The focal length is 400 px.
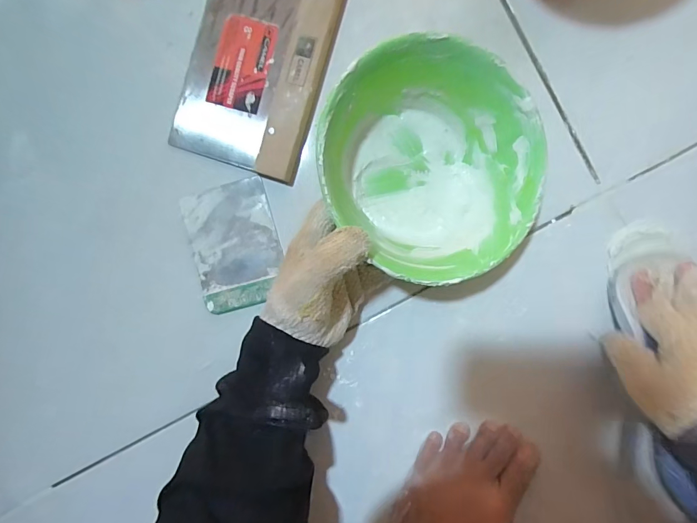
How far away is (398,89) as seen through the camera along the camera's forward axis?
305 mm

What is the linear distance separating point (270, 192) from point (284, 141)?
0.155 ft

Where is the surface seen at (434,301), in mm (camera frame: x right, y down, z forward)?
(76, 35, 360)

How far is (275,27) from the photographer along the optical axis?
346 millimetres

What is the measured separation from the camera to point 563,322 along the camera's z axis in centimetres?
36.1

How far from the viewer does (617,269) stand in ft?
1.15

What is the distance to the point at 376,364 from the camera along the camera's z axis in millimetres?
361

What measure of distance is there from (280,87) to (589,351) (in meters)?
0.36

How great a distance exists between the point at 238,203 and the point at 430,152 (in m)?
0.17

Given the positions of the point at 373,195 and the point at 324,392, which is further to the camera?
the point at 324,392

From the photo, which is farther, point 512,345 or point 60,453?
point 60,453

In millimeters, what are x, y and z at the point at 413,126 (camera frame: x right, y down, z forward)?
(54, -113, 336)

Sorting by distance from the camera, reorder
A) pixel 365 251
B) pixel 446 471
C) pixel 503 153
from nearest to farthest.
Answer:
pixel 365 251 → pixel 503 153 → pixel 446 471

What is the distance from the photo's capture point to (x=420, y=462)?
0.36 m

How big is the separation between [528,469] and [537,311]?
135 mm

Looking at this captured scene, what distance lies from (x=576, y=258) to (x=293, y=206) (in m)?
0.25

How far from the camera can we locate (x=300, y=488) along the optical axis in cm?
30.6

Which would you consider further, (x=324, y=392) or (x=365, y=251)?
(x=324, y=392)

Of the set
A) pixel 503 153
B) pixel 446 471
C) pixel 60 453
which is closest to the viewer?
pixel 503 153

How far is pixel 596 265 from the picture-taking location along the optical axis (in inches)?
13.89

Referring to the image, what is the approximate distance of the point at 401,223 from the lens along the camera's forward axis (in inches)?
12.98

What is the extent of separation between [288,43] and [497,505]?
423mm

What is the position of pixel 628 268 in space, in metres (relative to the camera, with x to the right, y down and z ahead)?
(0.242, 0.006, 0.350)
